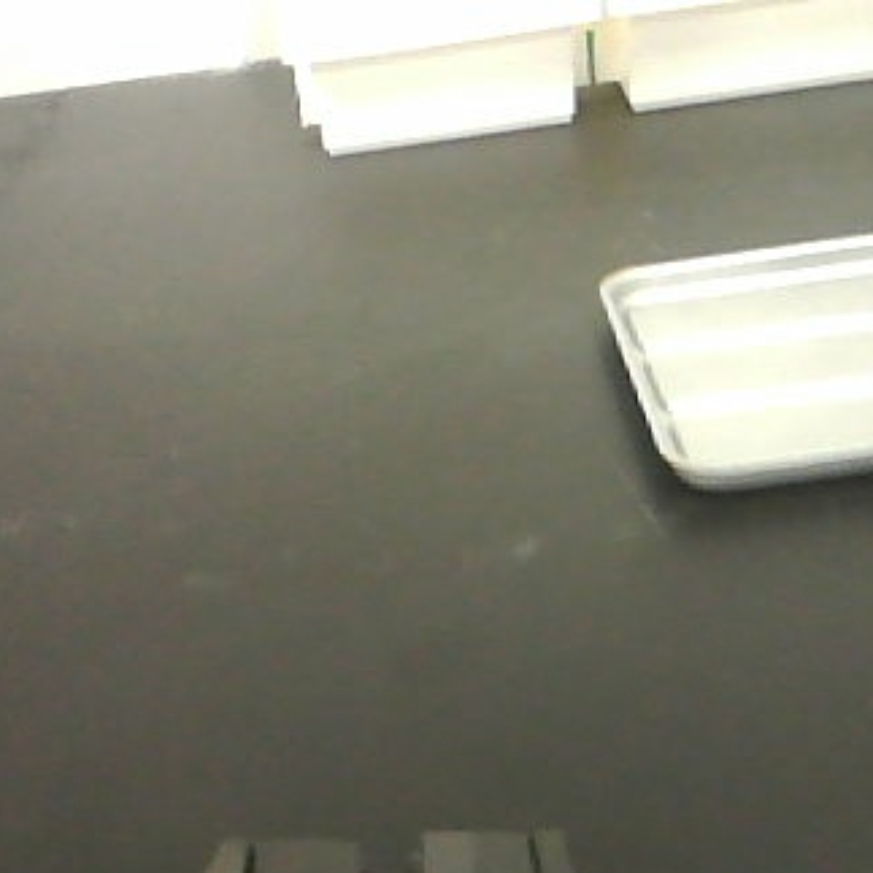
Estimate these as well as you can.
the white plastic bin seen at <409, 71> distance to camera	65.2 cm
